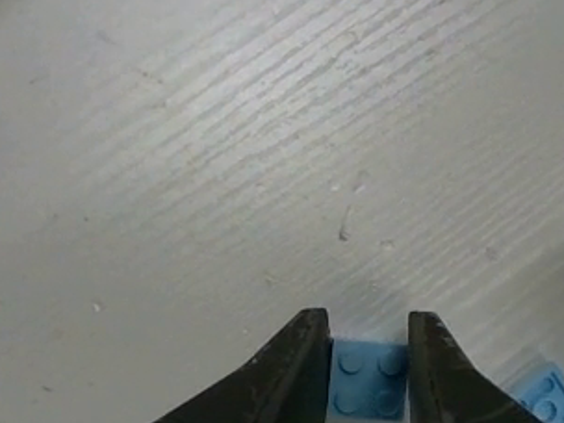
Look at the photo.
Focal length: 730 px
Operator: Compute the depth of the small pale blue brick at 370,381 in camera coordinates. (in millimetres) Answer in JSON.
Robot: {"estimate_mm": 150}
Operator: Estimate the distance that separates the small pale blue brick at 370,381 and the longer pale blue brick at 561,405. (in millimetres) Answer in JSON.
Robot: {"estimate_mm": 44}
Operator: What's the camera's distance to the surface at 251,310 (millimetres)? Answer in JSON.
Robot: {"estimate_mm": 155}
Operator: What depth would a depth sensor at the camera report for the longer pale blue brick at 561,405 (millimetres)? Answer in JSON.
Robot: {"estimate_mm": 151}
